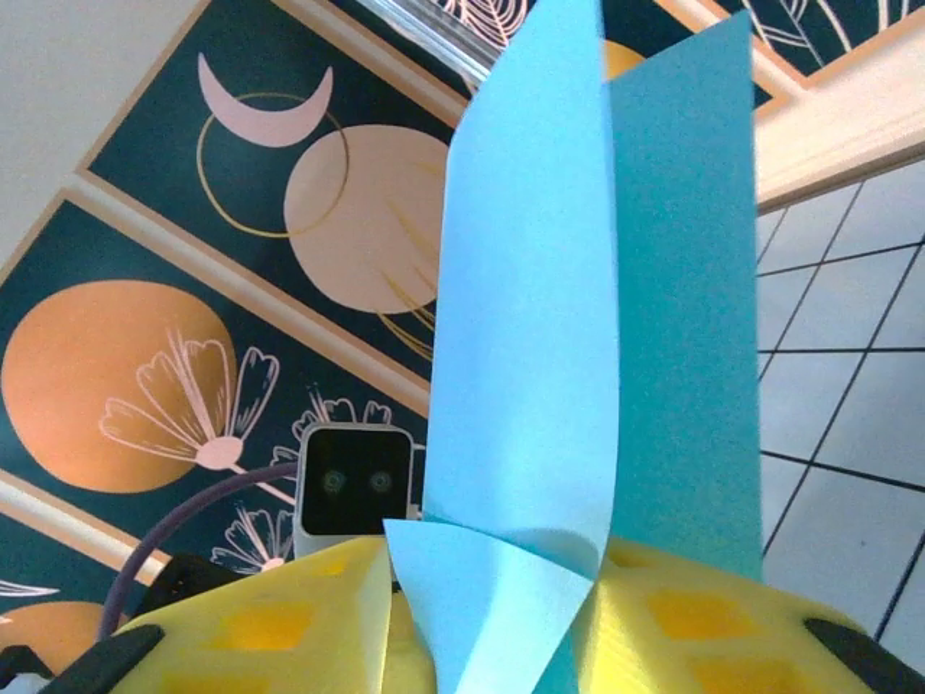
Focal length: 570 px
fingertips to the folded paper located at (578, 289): 4.7 cm
